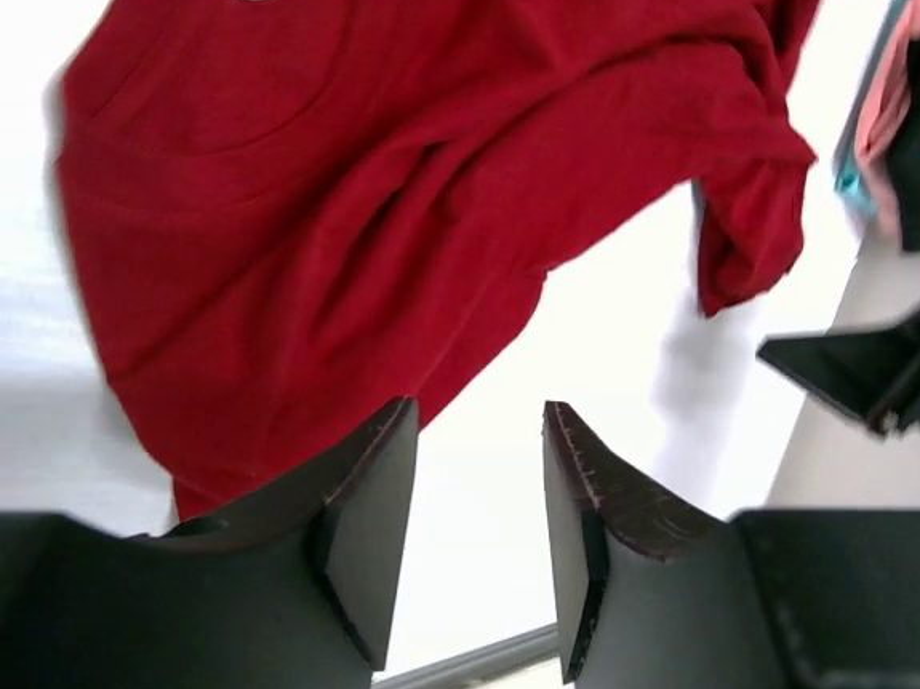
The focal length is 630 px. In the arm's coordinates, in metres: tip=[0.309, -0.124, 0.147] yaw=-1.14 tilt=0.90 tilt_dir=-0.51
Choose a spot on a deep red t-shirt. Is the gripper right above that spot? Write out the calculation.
Deep red t-shirt: pixel (328, 184)
Where the gripper would land: (239, 293)
Error right in the image ≈ 0.043 m
Error up in the image ≈ 0.035 m
Image right, in the arm's axes = (cos(yaw), sin(yaw)) = (cos(-1.14), sin(-1.14)) = (0.418, -0.909)
Image up, in the arm's axes = (-sin(yaw), cos(yaw)) = (0.909, 0.418)
Move = error right × image right + error up × image up = 0.043 × (0.418, -0.909) + 0.035 × (0.909, 0.418) = (0.050, -0.024) m
Target = tip + move = (0.309, -0.124) + (0.050, -0.024) = (0.359, -0.148) m
Length of the move = √(0.050² + (-0.024)²) = 0.055 m
Lined up (within 0.02 m)? 0.055 ≥ 0.02, so no
